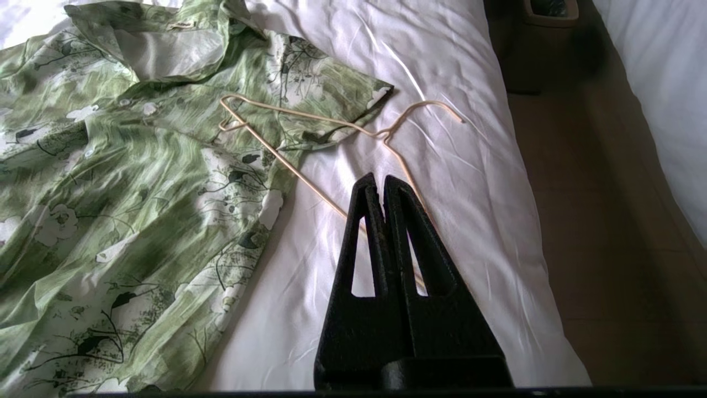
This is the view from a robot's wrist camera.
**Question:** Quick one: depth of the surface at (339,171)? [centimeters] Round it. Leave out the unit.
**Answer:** 43

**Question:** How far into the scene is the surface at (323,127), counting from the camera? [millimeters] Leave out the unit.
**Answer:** 456

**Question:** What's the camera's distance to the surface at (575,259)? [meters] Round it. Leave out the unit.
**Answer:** 0.99

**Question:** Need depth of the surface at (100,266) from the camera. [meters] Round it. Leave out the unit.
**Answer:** 0.33

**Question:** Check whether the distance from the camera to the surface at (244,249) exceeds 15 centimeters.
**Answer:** yes

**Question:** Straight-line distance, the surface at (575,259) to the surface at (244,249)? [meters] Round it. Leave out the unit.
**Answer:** 0.98

